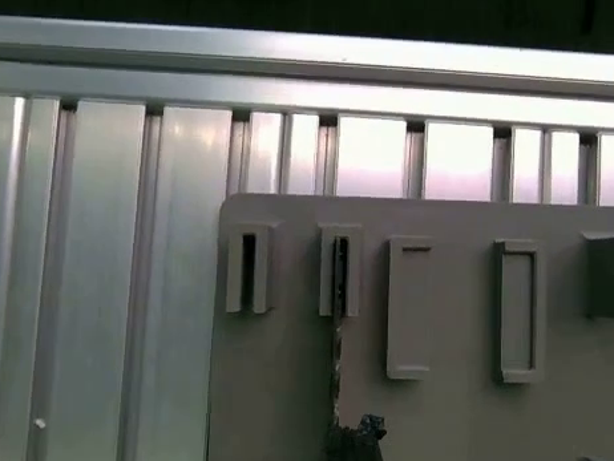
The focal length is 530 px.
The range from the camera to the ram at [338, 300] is 20.5 cm.
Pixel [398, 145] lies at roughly 23.6 cm from the camera.
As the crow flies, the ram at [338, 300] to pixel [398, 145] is 7.8 cm.
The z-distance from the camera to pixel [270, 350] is 22.6 cm.
